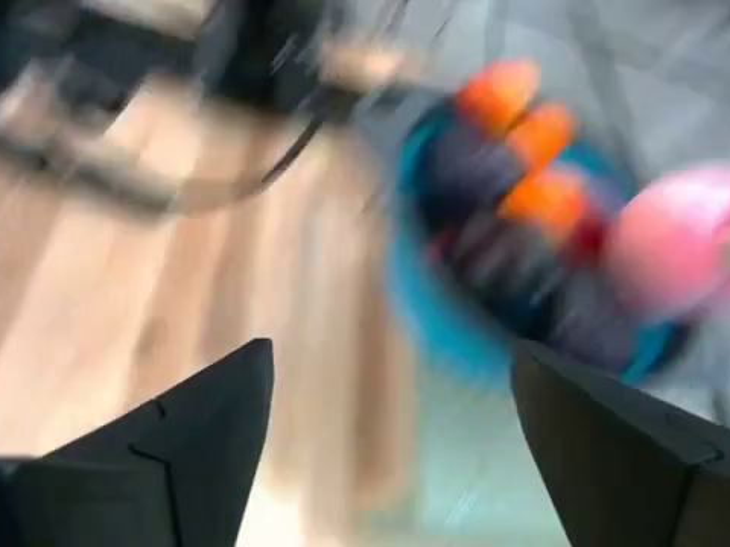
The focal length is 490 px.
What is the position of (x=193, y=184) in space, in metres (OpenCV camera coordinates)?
(-0.161, -0.083, 0.460)

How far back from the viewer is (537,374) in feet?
0.31

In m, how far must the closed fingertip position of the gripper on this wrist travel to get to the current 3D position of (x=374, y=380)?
0.32

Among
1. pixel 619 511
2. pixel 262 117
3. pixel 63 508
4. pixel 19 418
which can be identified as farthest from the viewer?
pixel 262 117

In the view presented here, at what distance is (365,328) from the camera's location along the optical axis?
0.45 metres

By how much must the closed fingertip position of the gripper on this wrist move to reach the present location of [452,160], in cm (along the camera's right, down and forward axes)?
(3.9, -7.9, 15.3)

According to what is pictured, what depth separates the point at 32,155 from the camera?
41.4 cm

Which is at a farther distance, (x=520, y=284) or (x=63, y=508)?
(x=520, y=284)

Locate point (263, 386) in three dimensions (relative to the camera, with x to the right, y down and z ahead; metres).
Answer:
(-0.020, 0.022, 0.097)

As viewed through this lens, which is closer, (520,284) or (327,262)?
(520,284)

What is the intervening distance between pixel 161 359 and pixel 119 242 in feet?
0.36

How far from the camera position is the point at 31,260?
1.220 feet

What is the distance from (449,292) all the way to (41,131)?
40.9 centimetres

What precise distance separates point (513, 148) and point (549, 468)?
214 millimetres

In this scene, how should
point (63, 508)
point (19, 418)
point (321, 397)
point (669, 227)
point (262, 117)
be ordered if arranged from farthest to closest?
point (262, 117) → point (321, 397) → point (19, 418) → point (669, 227) → point (63, 508)

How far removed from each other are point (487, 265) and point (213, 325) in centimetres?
24.7

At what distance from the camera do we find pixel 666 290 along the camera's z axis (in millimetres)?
237

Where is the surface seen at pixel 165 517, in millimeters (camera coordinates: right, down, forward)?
(-24, 29, 58)

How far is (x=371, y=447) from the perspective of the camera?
1.294 feet

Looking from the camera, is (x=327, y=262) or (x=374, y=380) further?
(x=327, y=262)

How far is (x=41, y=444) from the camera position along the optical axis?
315 millimetres

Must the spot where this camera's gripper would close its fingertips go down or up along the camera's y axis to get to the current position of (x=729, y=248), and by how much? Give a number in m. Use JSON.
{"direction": "up", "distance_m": 0.031}

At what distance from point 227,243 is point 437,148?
243 millimetres

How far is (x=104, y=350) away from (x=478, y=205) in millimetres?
286

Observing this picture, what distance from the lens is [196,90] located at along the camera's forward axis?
51.1 centimetres

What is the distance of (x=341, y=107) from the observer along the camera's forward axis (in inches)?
22.34

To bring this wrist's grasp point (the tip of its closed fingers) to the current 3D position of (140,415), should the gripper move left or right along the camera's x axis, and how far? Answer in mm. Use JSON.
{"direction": "left", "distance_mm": 39}
